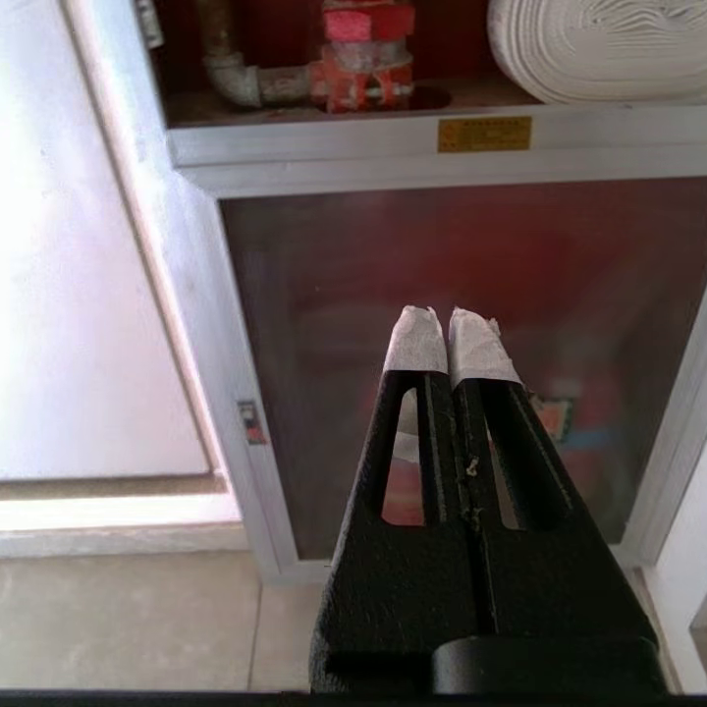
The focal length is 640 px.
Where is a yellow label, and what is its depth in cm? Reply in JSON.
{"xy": [489, 134], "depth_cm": 63.2}
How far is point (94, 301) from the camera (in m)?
1.01
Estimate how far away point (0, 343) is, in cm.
106.3
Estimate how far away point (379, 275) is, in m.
0.74
